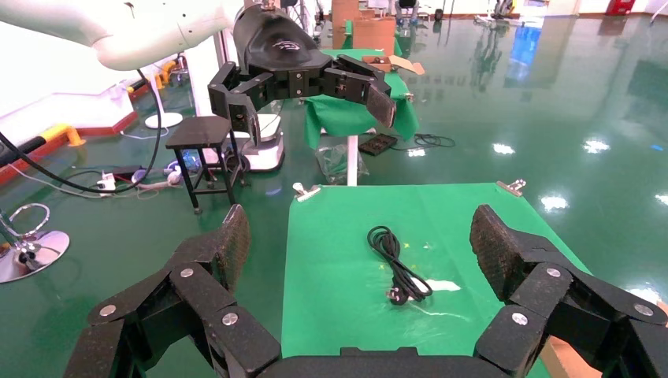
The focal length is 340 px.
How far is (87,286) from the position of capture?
136.3 cm

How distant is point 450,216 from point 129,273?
1.319 meters

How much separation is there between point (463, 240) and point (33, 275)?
168.1cm

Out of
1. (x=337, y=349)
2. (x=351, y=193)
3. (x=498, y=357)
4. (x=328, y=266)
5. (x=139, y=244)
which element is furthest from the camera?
(x=139, y=244)

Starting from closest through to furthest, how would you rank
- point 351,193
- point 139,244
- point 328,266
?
1. point 328,266
2. point 351,193
3. point 139,244

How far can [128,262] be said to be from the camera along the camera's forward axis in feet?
4.819

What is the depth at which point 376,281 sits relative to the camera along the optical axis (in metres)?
0.646

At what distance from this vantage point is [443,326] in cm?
56.9

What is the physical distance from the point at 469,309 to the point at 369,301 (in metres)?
0.173

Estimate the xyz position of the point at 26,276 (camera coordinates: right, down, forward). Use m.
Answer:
(-1.270, 0.344, 1.395)

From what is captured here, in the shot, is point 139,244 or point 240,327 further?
point 139,244

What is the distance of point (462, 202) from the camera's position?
847 mm

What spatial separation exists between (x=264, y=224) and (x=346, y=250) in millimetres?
1046

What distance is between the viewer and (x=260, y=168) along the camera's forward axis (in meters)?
2.030

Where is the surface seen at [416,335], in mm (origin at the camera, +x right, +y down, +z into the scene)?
(130, 231, 555)

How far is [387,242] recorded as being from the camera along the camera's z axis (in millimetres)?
712

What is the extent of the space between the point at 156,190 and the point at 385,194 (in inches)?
59.97

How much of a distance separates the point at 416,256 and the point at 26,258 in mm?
1672

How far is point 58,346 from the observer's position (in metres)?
1.159

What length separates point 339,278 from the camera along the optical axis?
65.3cm

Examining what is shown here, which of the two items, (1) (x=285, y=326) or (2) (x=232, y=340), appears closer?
(2) (x=232, y=340)

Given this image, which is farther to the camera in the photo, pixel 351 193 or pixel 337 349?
pixel 351 193

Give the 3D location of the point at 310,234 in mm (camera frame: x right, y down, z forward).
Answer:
(-56, 91, 754)
